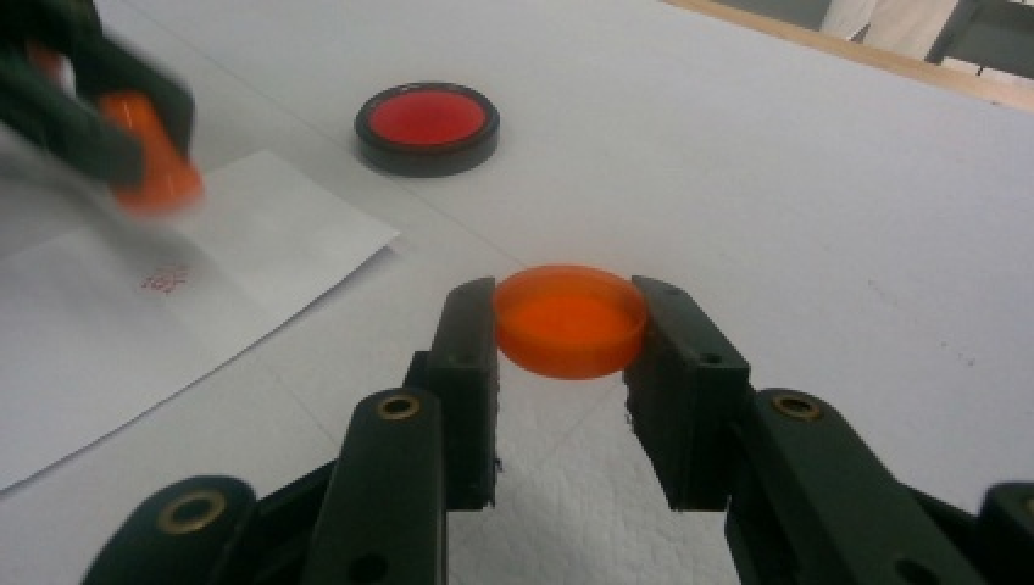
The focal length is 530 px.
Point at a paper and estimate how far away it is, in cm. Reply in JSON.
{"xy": [137, 298], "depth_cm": 18.5}
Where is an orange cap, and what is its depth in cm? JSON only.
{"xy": [169, 188], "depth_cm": 16.1}
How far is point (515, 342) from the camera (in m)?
0.08
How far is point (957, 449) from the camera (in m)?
0.15
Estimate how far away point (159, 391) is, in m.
0.16
